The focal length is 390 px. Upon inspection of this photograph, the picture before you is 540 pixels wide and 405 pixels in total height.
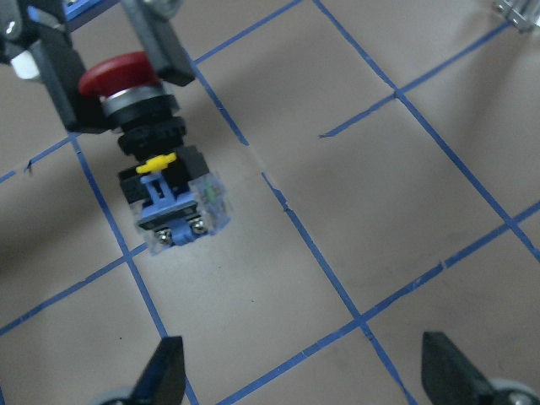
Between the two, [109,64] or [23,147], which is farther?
[23,147]

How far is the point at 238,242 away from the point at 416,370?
28.1cm

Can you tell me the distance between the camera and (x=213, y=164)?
602mm

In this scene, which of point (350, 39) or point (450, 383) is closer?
point (450, 383)

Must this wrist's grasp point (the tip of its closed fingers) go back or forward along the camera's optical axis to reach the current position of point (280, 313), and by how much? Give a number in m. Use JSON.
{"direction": "forward", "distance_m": 0.362}

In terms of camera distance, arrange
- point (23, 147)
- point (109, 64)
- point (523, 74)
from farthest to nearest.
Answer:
point (23, 147) → point (523, 74) → point (109, 64)

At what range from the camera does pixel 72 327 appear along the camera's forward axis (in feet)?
1.83

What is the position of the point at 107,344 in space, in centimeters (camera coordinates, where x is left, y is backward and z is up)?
(22.8, -54.4, -19.7)

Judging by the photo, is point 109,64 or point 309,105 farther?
point 309,105

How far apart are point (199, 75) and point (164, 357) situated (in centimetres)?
59.5

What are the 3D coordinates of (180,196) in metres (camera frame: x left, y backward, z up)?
(0.040, -0.171, 0.003)

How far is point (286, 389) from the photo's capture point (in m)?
0.49

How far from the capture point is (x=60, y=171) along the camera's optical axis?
0.64 m

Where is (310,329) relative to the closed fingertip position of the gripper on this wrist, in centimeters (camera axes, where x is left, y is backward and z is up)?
(-3.9, -35.0, -10.7)

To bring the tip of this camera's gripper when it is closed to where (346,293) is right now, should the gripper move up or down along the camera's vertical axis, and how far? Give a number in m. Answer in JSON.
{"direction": "down", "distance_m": 0.062}

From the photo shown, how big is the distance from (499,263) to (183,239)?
46.5cm

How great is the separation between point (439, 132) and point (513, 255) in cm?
19.3

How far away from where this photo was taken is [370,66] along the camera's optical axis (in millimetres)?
613

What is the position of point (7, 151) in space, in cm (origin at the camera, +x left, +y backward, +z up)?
(45.3, -66.8, 8.8)

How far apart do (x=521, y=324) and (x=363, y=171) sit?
0.896 ft

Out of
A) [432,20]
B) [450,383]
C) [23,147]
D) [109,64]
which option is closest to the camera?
[450,383]

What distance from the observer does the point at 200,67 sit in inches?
25.97

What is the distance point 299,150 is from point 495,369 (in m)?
0.38

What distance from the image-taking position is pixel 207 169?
18.6 cm

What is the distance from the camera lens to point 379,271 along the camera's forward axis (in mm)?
519

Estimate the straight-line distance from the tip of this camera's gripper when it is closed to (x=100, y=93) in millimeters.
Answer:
134

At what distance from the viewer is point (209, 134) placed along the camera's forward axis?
0.62 meters
